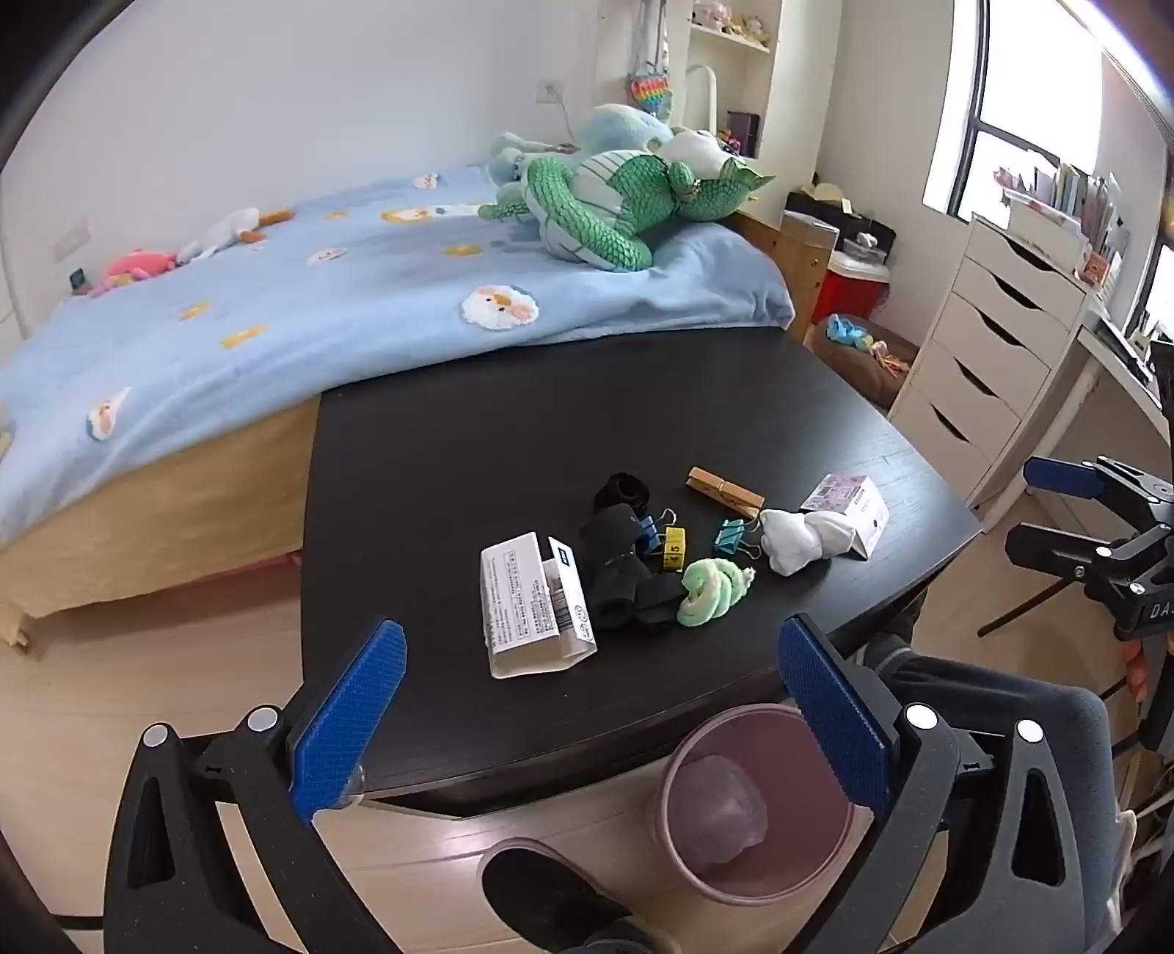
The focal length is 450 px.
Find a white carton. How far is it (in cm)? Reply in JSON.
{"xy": [536, 617], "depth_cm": 21.6}
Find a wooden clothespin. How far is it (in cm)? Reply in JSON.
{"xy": [743, 501], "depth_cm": 32.3}
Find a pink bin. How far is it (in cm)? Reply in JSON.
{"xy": [768, 740], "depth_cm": 43.5}
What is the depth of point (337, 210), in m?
0.947
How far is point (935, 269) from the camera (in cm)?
116.4
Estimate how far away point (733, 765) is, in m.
0.499
